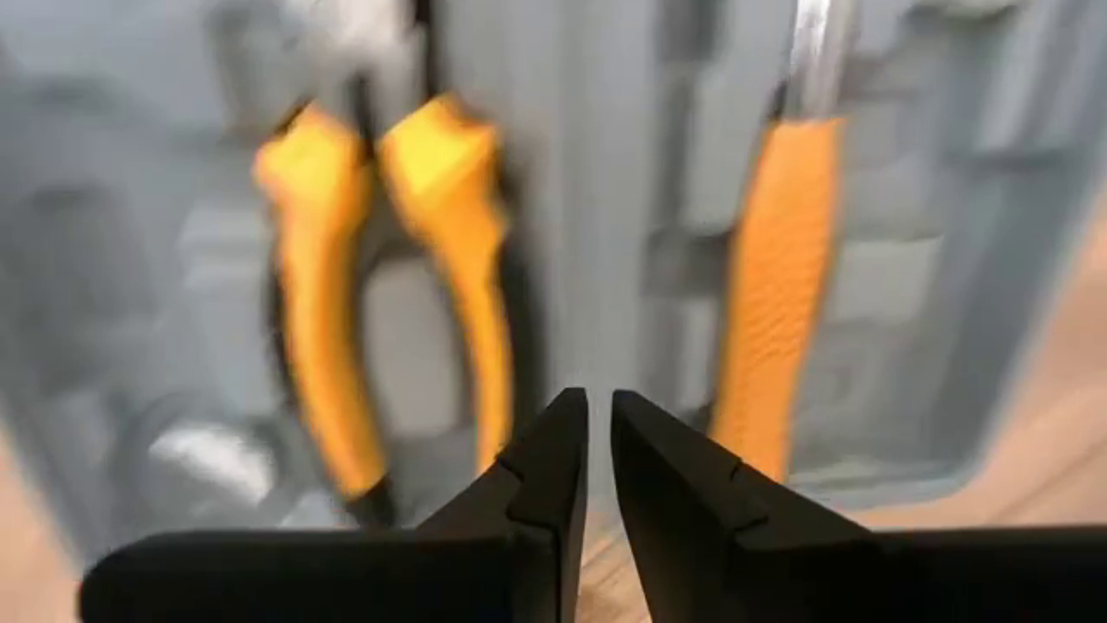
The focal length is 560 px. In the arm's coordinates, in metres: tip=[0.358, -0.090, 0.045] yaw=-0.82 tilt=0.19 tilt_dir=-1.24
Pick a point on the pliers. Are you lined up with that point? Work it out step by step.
Pliers: pixel (322, 277)
Where the gripper would land: (579, 345)
Error right in the picture ≈ -0.053 m
Error up in the picture ≈ 0.024 m
Picture right, in the arm's axes = (cos(yaw), sin(yaw)) = (cos(-0.82), sin(-0.82)) = (0.682, -0.731)
Picture up, in the arm's axes = (-sin(yaw), cos(yaw)) = (0.731, 0.682)
Move = error right * picture right + error up * picture up = -0.053 * (0.682, -0.731) + 0.024 * (0.731, 0.682) = (-0.019, 0.055) m
Target = tip + move = (0.358, -0.090) + (-0.019, 0.055) = (0.339, -0.035) m
Distance to move = sqrt((-0.019)^2 + 0.055^2) = 0.058 m
Lined up (within 0.02 m)? 0.058 >= 0.02, so no
